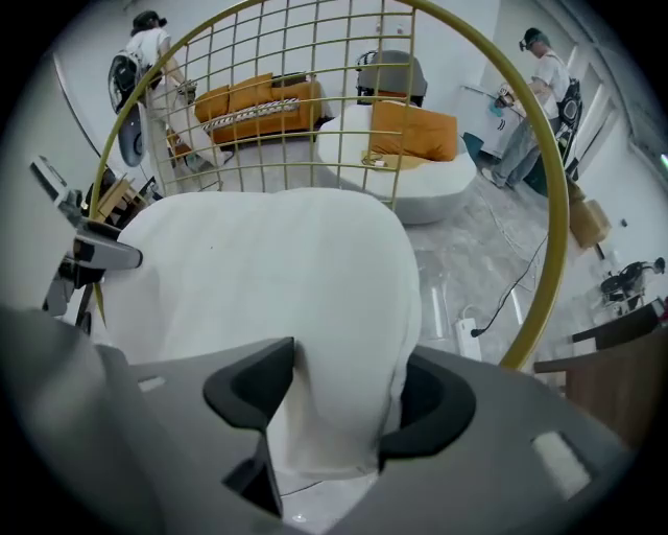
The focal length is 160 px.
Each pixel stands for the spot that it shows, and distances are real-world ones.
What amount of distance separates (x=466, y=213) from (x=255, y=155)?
5.692ft

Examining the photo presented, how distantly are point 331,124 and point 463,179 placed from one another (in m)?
0.769

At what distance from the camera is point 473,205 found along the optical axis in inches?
34.65

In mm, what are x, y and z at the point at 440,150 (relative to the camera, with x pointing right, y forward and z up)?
(548, 642, 609)

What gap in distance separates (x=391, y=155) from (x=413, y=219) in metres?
0.386

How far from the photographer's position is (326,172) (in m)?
0.718

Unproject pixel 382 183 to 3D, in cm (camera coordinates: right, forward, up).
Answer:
(19.9, 65.1, 36.8)

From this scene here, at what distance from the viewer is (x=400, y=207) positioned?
65.8 cm

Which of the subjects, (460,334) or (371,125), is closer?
(460,334)

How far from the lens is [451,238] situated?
0.737 metres

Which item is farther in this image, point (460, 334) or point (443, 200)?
point (443, 200)

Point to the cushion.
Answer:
(262, 272)

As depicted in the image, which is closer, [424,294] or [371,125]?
[424,294]

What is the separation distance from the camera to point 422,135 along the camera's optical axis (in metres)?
0.650

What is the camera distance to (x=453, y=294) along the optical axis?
606mm

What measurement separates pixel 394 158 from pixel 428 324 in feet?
2.687

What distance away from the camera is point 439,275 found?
0.646 meters

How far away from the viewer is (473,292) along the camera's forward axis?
60.7cm
